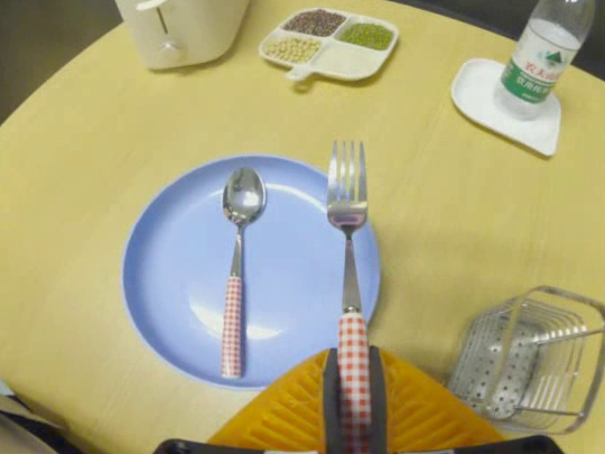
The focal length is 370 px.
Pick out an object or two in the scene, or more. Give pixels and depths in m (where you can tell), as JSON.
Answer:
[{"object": "wire cutlery holder", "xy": [536, 358]}, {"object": "blue plate", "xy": [171, 274], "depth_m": 0.297}, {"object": "spoon", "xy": [239, 262], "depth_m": 0.295}, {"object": "fork", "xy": [347, 229]}, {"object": "water bottle", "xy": [550, 44]}]

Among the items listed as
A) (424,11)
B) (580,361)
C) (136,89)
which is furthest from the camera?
(424,11)

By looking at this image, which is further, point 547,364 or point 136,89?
point 136,89

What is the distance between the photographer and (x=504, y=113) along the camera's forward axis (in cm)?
35.9

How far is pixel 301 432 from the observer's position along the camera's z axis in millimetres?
89

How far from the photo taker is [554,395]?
225 millimetres

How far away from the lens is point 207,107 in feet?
1.288

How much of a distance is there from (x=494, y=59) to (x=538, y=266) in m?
0.339

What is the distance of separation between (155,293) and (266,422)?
0.726 ft

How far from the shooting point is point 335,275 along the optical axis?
0.942 ft

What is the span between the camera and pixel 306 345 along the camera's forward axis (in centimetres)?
25.4

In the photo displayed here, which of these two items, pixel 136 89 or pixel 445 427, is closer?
pixel 445 427

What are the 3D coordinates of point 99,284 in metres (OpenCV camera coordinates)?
(-0.198, 0.064, 0.312)

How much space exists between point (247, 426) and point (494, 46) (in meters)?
0.578

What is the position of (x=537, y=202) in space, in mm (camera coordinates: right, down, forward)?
(229, -26, 308)

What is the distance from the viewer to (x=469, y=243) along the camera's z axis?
298 millimetres

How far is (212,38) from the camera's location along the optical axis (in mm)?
385

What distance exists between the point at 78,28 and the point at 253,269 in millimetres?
867
